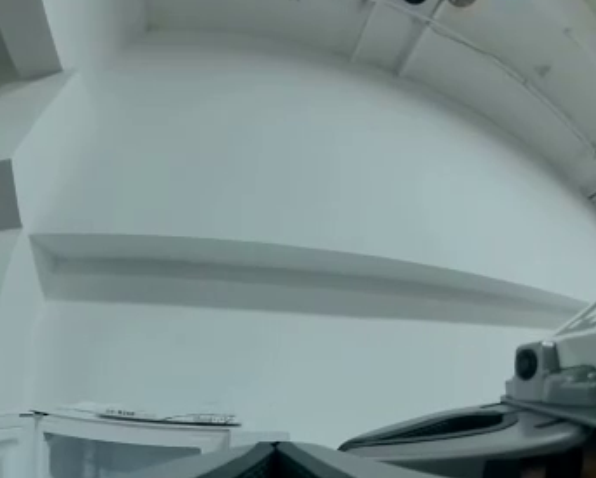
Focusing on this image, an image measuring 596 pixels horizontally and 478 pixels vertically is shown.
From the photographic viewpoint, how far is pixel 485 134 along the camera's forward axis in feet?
6.123

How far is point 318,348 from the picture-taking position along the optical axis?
77.8cm

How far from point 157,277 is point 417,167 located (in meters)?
1.193

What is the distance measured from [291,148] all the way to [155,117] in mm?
540

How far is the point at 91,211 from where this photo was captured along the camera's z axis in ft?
2.210

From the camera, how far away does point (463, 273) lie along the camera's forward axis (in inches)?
37.52

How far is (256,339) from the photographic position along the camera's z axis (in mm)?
745

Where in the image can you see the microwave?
(136, 444)

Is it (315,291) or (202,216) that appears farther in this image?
(315,291)

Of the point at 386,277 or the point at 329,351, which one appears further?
the point at 386,277

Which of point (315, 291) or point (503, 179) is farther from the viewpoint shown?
point (503, 179)

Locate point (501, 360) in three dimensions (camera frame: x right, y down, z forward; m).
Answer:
(0.955, 0.493, 0.957)

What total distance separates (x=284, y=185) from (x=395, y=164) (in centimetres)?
56.6

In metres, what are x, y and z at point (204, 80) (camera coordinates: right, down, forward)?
(-0.414, -0.759, 1.170)

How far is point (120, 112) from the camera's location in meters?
0.945

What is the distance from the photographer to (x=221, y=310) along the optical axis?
76.9cm

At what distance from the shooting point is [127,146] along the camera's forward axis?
844 millimetres

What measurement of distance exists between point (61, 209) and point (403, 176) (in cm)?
127.0
